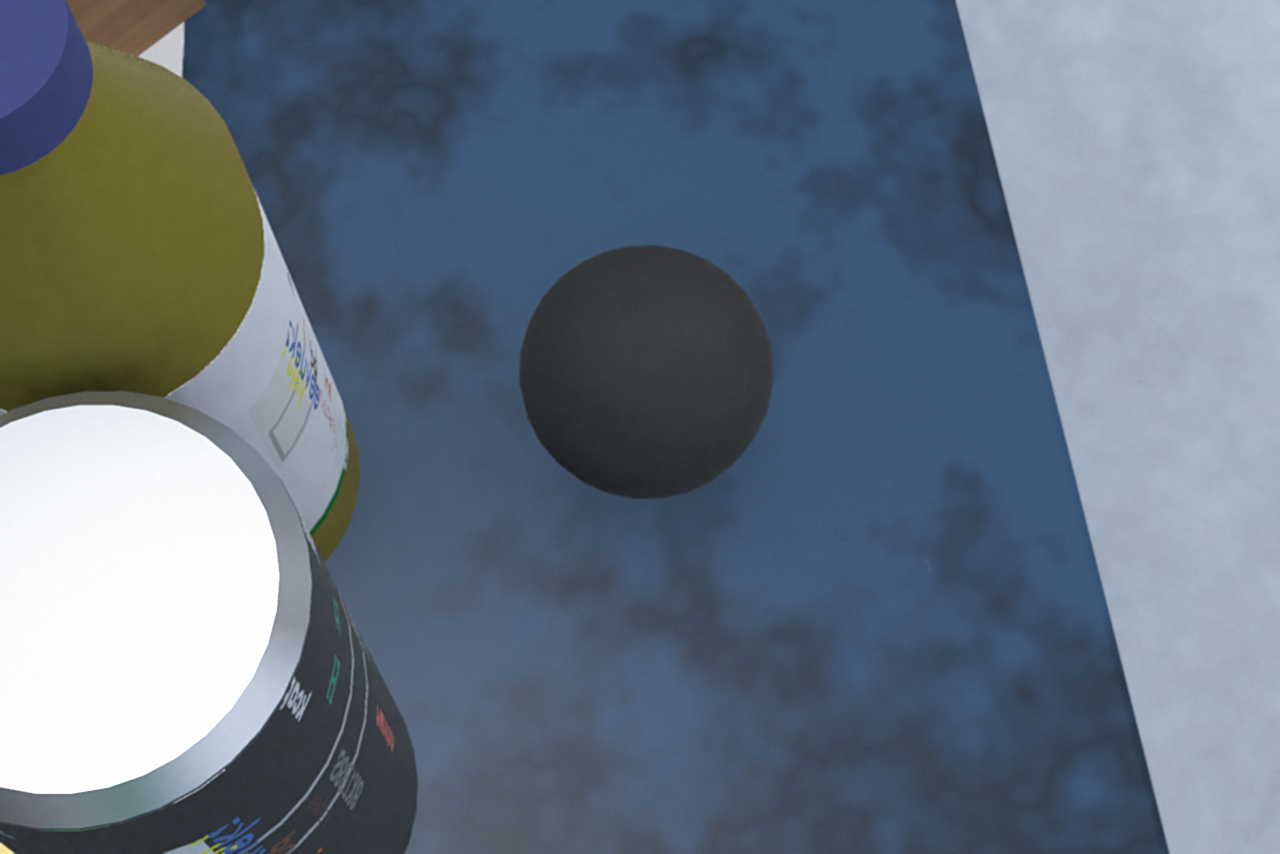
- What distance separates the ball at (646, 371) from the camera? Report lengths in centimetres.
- Approximately 43.4 cm.
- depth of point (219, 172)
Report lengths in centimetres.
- About 36.8 cm.
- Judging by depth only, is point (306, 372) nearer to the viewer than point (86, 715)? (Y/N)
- N
